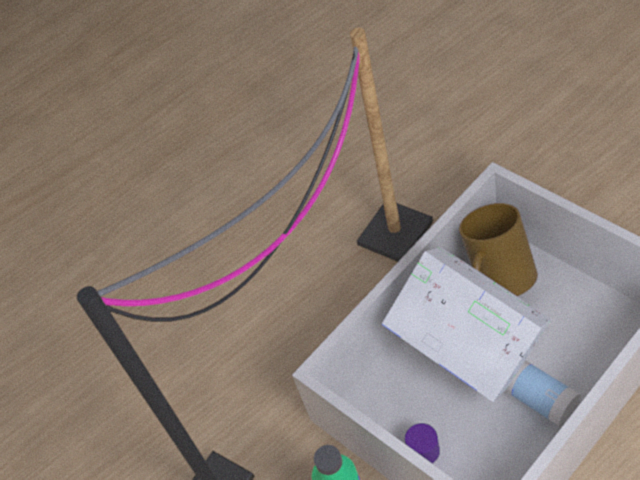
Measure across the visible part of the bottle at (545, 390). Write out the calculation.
Real size ≈ 4.3 cm
Endpoints: (534, 409), (554, 378)
Size in pixels = √((554 - 534)² + (409 - 378)²) = 37 px
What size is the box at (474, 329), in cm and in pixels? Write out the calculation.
Real size ≈ 16.5 cm
Endpoints: (405, 284), (523, 361)
Size in pixels = √((523 - 405)² + (361 - 284)²) = 141 px
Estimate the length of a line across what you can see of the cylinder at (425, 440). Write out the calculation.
Real size ≈ 4.4 cm
Endpoints: (409, 428), (439, 450)
Size in pixels = √((439 - 409)² + (450 - 428)²) = 37 px
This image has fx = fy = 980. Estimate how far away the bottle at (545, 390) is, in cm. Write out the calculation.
Distance = focal length × real size / size in pixels = 980 × 4.3 / 37 = 113.9 cm
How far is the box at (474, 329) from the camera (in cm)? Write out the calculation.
Distance = focal length × real size / size in pixels = 980 × 16.5 / 141 = 114.7 cm
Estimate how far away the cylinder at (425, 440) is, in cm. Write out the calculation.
Distance = focal length × real size / size in pixels = 980 × 4.4 / 37 = 116.5 cm
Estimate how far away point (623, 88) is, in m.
1.505
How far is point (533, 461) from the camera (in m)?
1.171
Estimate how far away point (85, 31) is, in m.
1.823
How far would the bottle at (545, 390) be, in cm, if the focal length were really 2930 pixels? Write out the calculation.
Distance = focal length × real size / size in pixels = 2930 × 4.3 / 37 = 340.5 cm
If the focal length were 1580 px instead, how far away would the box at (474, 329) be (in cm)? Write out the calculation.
Distance = focal length × real size / size in pixels = 1580 × 16.5 / 141 = 184.9 cm
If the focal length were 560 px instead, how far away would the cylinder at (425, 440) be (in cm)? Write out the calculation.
Distance = focal length × real size / size in pixels = 560 × 4.4 / 37 = 66.6 cm
